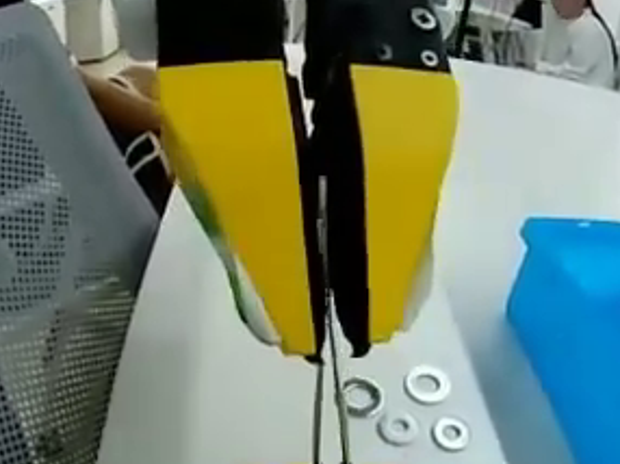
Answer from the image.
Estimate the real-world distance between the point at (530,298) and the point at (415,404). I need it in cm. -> Approximately 7.5 cm.
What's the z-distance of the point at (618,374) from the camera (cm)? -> Roughly 12.8 cm.
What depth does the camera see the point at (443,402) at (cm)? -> The depth is 17.5 cm.
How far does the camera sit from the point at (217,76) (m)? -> About 0.067 m from the camera.
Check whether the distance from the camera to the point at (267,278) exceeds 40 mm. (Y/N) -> Y.
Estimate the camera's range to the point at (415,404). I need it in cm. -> 17.4 cm from the camera.
